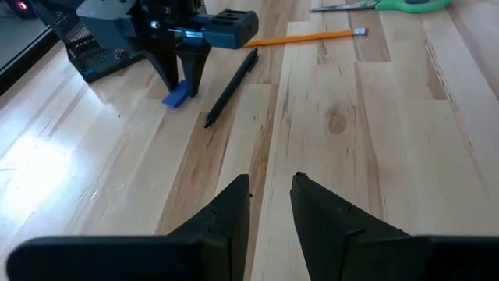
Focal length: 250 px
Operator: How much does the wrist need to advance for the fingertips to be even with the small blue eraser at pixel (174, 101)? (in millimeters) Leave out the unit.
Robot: 201
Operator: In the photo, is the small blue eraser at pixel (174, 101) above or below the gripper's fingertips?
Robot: above
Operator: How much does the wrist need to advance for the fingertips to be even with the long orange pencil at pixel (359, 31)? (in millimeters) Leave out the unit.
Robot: 271
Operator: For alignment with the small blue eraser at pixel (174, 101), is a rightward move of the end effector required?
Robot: no
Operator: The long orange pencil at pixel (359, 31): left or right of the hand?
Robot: right
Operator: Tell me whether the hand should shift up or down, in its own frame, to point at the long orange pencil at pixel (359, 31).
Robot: up
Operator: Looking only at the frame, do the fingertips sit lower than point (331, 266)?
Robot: no
